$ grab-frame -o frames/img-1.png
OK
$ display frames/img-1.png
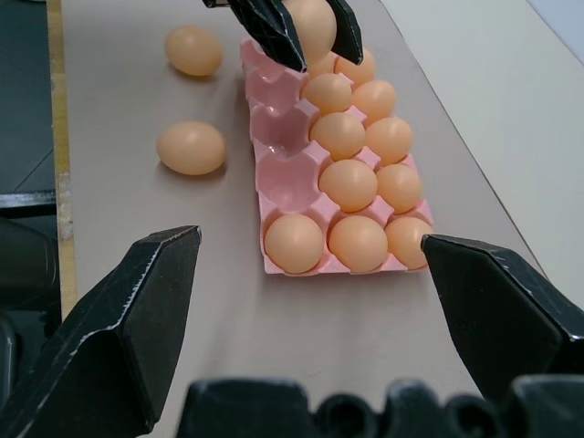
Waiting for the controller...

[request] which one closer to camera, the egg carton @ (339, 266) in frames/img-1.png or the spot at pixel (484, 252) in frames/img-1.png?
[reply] spot at pixel (484, 252) in frames/img-1.png
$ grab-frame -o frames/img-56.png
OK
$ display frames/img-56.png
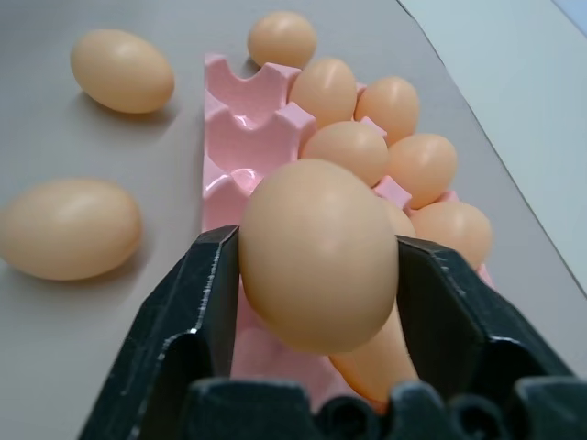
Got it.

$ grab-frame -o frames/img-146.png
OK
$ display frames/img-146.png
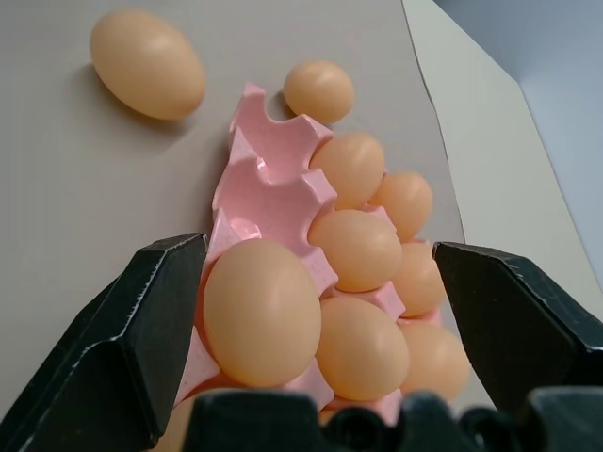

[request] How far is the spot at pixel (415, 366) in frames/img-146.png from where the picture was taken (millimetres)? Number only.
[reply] 163
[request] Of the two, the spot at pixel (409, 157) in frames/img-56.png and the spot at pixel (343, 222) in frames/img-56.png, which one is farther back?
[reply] spot at pixel (409, 157) in frames/img-56.png
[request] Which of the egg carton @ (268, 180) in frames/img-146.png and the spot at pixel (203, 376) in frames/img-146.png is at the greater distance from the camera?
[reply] egg carton @ (268, 180) in frames/img-146.png
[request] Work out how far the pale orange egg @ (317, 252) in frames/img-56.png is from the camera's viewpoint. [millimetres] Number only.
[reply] 84
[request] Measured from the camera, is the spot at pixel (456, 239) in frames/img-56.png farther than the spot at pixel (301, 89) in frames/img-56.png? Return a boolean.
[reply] False
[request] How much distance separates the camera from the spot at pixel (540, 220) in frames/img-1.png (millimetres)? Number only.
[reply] 366
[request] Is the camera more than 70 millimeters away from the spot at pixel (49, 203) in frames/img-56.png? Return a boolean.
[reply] True
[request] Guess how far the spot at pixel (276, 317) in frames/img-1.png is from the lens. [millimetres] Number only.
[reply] 240
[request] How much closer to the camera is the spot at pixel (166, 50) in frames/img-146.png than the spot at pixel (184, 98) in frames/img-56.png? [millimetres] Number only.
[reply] 65
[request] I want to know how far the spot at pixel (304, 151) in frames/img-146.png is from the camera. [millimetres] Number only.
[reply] 200
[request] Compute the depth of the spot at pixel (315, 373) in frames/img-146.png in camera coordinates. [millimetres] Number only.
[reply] 132
